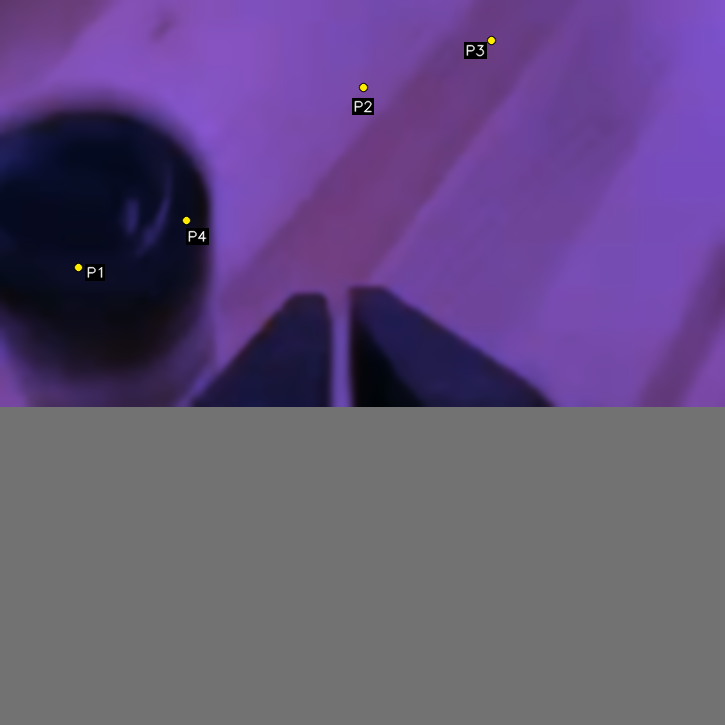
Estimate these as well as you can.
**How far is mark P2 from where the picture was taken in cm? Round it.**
Somewhere near 32 centimetres.

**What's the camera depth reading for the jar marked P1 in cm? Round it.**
Approximately 15 centimetres.

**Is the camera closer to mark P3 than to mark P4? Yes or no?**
no

